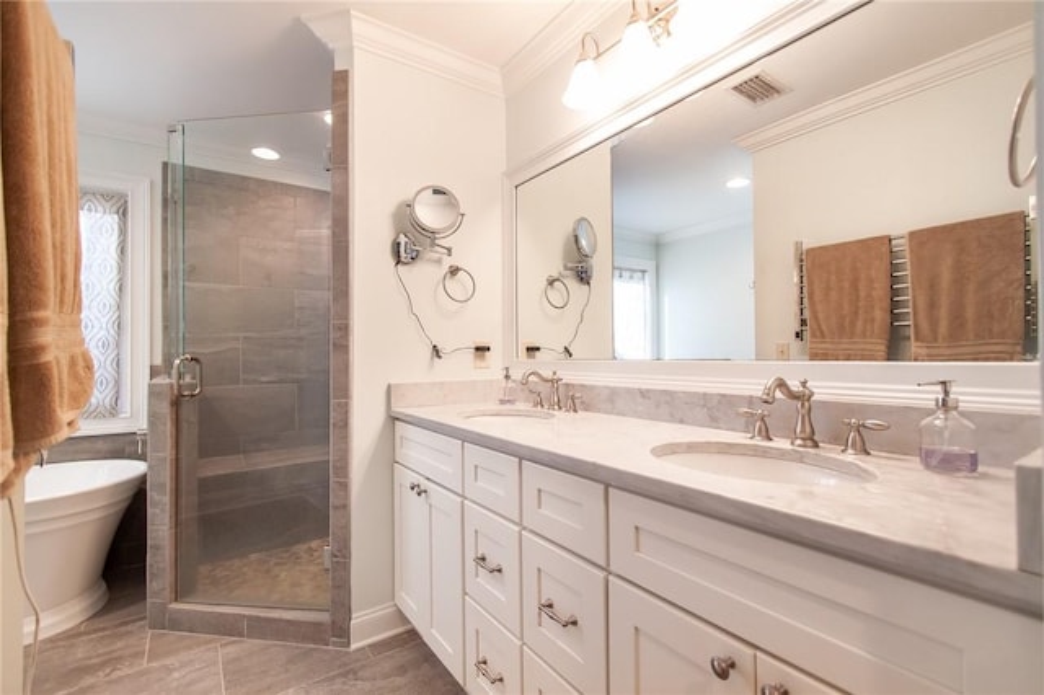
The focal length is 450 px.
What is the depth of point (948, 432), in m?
0.810
